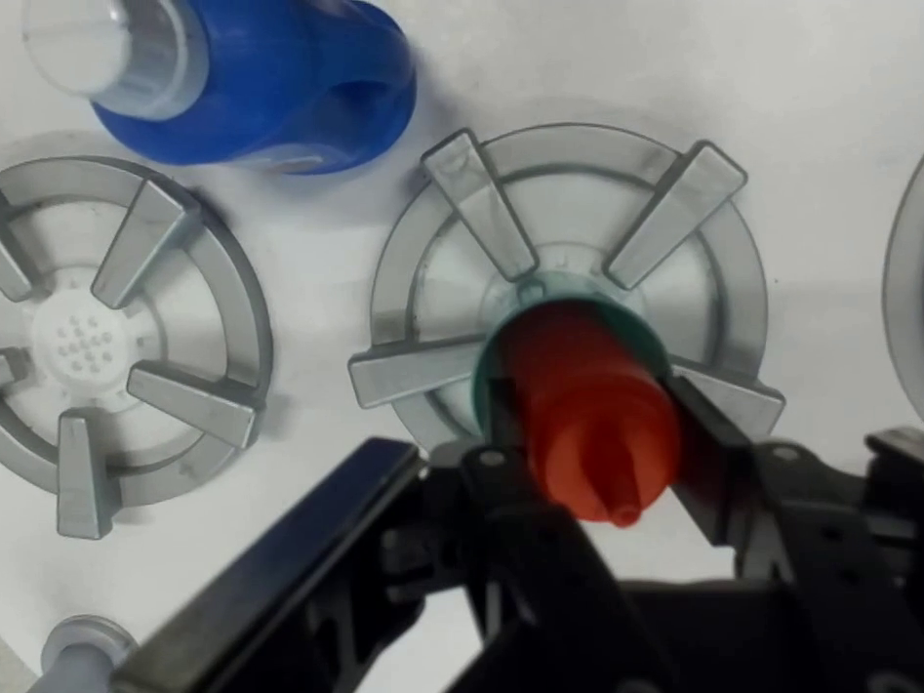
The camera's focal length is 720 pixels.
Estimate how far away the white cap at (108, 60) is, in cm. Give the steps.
Real size ≈ 3.0 cm
Edges: (33, 60), (208, 60)
Size in the image = 208 - 33 = 175 px
Depth = focal length × real size / size in the image = 720 × 3.0 / 175 = 12.3 cm
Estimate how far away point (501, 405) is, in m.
0.147
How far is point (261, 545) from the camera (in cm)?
10.1
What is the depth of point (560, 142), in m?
0.229
